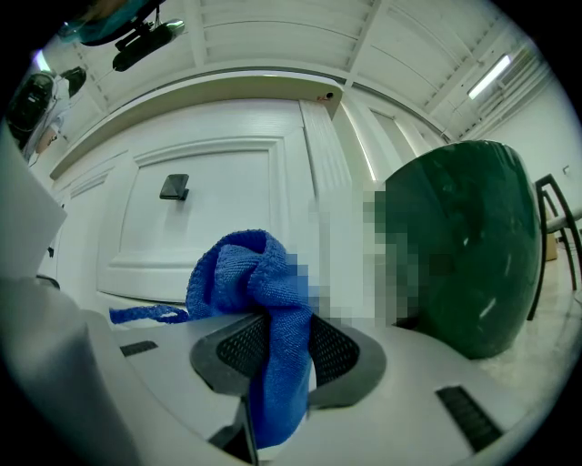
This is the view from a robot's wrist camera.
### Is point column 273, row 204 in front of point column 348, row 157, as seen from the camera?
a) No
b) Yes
b) Yes

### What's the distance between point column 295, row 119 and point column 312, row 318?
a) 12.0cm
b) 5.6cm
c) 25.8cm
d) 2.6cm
c) 25.8cm

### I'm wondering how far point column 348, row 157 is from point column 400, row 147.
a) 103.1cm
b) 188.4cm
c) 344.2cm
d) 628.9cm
a) 103.1cm

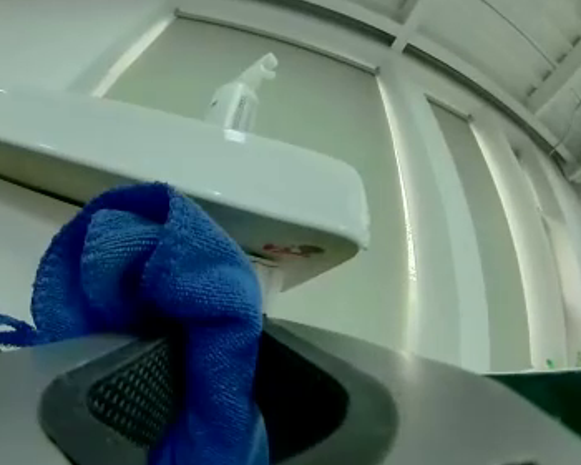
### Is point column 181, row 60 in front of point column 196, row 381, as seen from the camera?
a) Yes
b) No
b) No

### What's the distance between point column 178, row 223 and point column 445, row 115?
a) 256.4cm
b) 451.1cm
a) 256.4cm

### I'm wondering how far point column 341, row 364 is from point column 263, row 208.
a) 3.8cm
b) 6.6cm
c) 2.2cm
b) 6.6cm

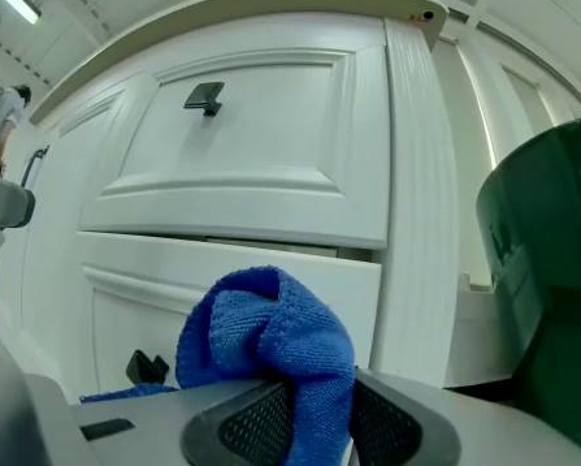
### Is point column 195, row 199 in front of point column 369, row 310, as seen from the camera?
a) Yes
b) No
b) No

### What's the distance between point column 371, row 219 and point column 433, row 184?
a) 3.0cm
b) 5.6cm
b) 5.6cm

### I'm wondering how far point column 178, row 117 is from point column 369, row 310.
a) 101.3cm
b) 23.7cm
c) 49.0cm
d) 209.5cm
b) 23.7cm

